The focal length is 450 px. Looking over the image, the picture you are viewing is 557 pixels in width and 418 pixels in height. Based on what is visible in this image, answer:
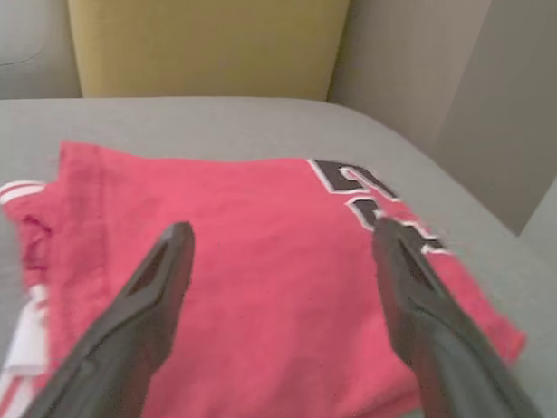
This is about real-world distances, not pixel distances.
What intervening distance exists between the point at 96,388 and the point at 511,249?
31.1 cm

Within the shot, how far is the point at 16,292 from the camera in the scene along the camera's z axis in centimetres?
19.6

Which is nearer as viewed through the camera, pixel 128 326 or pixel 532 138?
pixel 128 326

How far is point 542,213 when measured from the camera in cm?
64.0

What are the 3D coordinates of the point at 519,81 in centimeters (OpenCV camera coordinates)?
(25.4, -13.4, 46.4)

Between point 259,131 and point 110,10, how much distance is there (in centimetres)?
21.5

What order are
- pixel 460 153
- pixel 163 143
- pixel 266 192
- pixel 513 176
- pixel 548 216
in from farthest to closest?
pixel 548 216 → pixel 513 176 → pixel 460 153 → pixel 163 143 → pixel 266 192

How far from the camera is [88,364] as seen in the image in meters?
0.07

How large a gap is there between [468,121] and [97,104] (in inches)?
14.46

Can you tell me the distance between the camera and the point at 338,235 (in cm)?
21.3

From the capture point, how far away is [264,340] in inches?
6.27

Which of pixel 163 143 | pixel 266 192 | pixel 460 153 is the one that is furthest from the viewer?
pixel 460 153

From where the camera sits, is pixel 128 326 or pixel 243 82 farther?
pixel 243 82

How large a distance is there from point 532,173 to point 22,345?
2.006 ft

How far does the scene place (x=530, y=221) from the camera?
2.169 ft

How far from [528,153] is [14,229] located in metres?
0.56

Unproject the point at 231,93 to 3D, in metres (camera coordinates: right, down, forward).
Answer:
(-0.056, -0.137, 0.530)

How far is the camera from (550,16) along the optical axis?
42.4 cm

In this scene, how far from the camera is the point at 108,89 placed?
1.640 ft

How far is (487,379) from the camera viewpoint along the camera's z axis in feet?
0.22

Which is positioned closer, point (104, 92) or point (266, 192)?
point (266, 192)

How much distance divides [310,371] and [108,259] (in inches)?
3.33

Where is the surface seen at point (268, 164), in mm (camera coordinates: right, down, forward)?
(-6, -27, 268)
